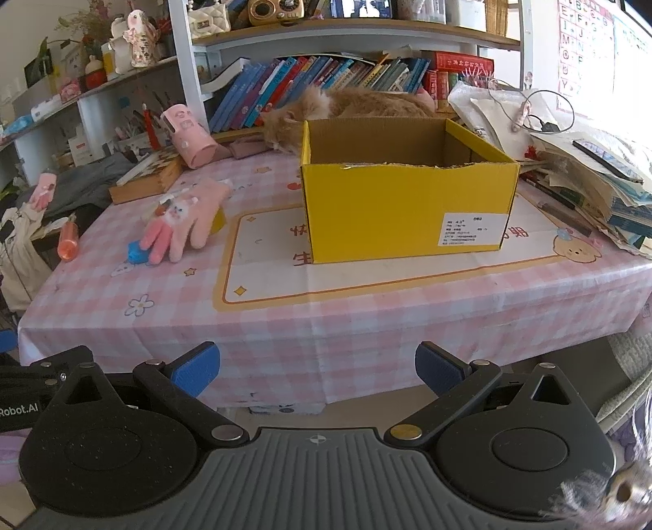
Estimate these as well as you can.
<question>please estimate depth for the yellow cardboard box at (x=408, y=212)
Options: 15.2 cm | 30.0 cm</question>
<answer>30.0 cm</answer>
<question>I'd like to know the distance between the yellow cardboard box at (x=408, y=212) and point (x=555, y=247).
Options: 11.3 cm | 24.6 cm</question>
<answer>24.6 cm</answer>
<question>Depth of point (x=555, y=247) from the viewer?
Options: 32.9 cm | 21.7 cm</question>
<answer>32.9 cm</answer>
<question>Less than 70 cm between the lens and point (x=496, y=288)?
Options: Yes | No</question>
<answer>Yes</answer>
<question>depth check: point (x=384, y=351) beyond point (x=333, y=169)?
Options: Yes | No</question>
<answer>Yes</answer>
<question>i need the depth for point (x=338, y=315)
Options: 63.8 cm | 42.8 cm | 28.7 cm | 19.2 cm</question>
<answer>28.7 cm</answer>
